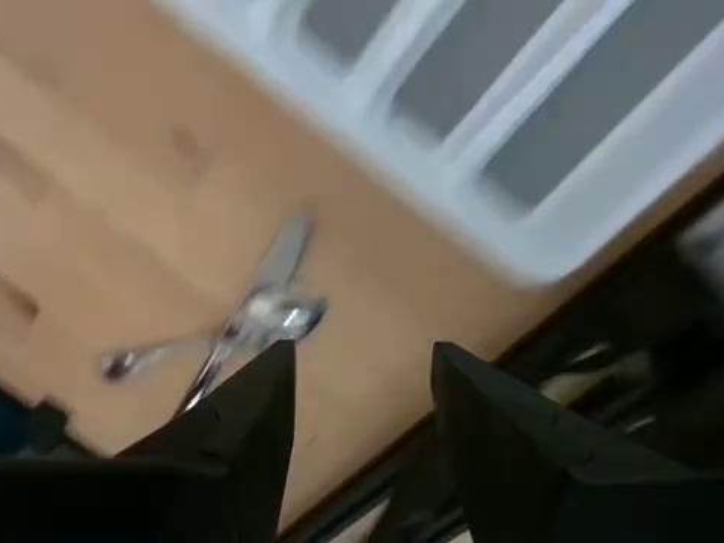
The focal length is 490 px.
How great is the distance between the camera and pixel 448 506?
0.292 meters

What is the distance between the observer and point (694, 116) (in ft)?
0.689

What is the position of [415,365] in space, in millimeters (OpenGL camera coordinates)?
(33, -60, -312)

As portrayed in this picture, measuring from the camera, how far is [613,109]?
0.774 feet

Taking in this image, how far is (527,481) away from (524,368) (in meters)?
0.230

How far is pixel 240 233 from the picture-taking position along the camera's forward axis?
0.292m

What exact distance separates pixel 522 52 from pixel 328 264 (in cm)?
14.9

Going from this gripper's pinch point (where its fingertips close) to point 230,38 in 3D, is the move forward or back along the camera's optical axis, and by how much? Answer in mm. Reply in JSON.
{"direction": "forward", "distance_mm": 108}

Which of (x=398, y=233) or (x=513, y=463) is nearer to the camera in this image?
(x=513, y=463)

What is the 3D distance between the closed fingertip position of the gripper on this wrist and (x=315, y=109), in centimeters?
15.2

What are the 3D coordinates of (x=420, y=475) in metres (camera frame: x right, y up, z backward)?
(0.034, -0.120, -0.290)

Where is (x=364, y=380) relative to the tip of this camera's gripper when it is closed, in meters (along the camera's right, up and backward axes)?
(0.000, -0.052, -0.211)

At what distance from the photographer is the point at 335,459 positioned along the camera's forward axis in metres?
0.347

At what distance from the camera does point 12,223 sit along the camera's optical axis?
0.306 m

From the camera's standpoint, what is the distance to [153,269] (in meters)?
0.308

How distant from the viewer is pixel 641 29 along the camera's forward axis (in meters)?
0.219

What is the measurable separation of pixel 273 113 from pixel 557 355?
20.6 centimetres

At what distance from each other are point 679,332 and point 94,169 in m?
0.318

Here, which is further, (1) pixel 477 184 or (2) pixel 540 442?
(1) pixel 477 184

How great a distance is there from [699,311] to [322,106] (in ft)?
0.607

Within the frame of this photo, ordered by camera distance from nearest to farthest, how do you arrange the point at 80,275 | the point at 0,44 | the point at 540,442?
the point at 540,442 → the point at 0,44 → the point at 80,275

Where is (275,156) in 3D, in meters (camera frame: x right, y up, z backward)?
(-0.049, 0.065, -0.272)

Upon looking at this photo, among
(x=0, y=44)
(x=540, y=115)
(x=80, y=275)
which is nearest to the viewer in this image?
(x=540, y=115)

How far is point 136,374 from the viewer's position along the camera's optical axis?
0.342 metres

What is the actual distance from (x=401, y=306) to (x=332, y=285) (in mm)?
44

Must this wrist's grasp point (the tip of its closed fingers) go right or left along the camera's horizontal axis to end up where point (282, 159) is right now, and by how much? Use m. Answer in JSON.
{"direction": "left", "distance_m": 0.046}

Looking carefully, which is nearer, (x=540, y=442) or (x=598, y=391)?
(x=540, y=442)
